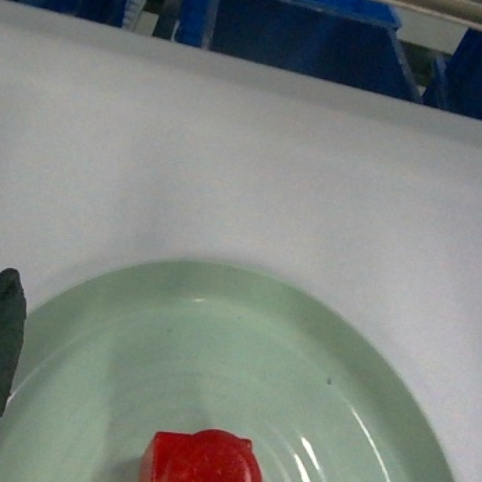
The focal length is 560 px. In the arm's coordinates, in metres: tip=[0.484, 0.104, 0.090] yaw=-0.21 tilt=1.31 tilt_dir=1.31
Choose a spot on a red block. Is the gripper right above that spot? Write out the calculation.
Red block: at (202, 461)
Where the gripper would land: (181, 431)
Offset right in the picture ≈ 0.005 m
Offset up in the picture ≈ -0.008 m
Picture right, in the arm's axes = (cos(yaw), sin(yaw)) = (cos(-0.21), sin(-0.21)) = (0.978, -0.208)
Picture up, in the arm's axes = (-sin(yaw), cos(yaw)) = (0.208, 0.978)
Move = offset right · picture right + offset up · picture up = 0.005 · (0.978, -0.208) + (-0.008) · (0.208, 0.978) = (0.003, -0.009) m
Goal = tip + move = (0.484, 0.104) + (0.003, -0.009) = (0.487, 0.095) m
Distance to move = √(0.003² + (-0.009)²) = 0.009 m
Lined up (within 0.02 m)? 0.009 < 0.02, so yes
